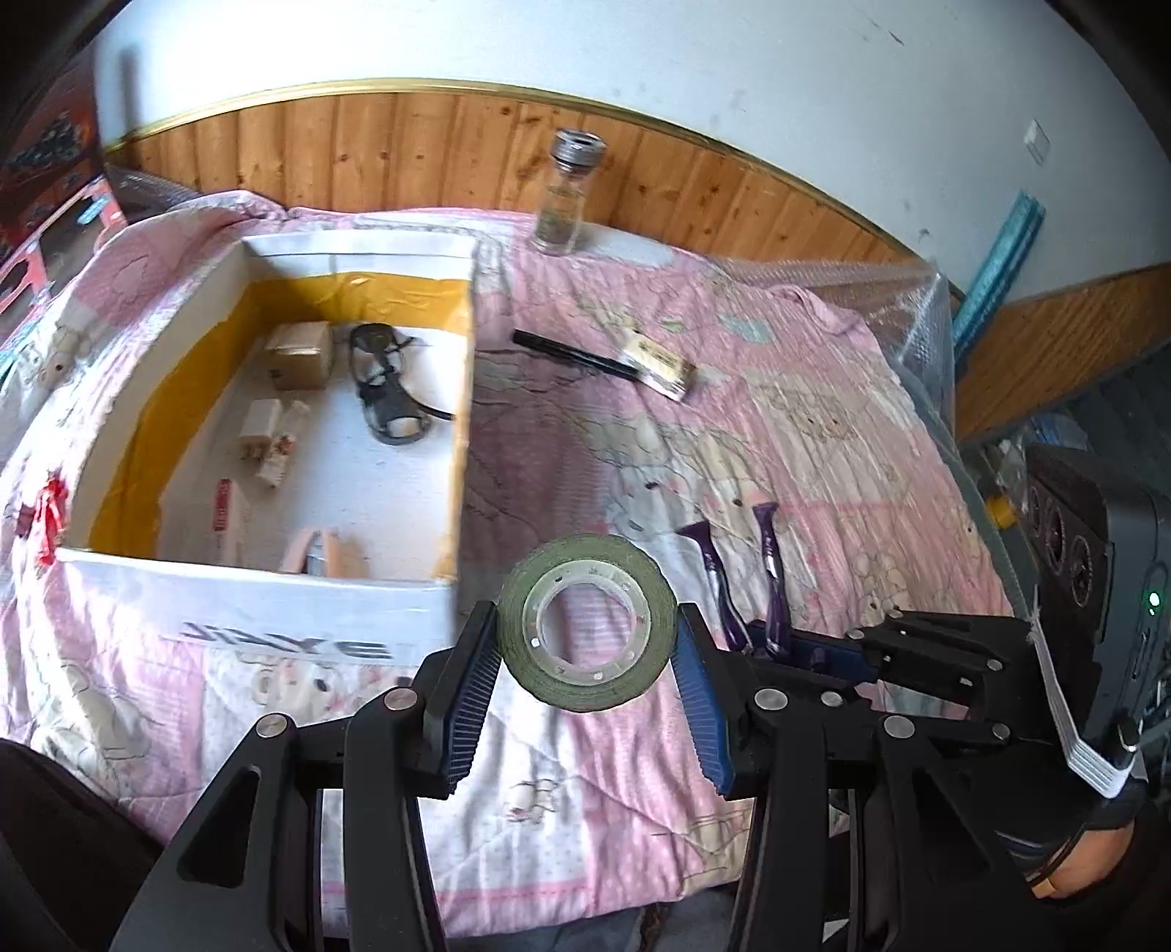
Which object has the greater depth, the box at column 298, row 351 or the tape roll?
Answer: box
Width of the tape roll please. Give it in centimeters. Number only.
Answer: 4.7
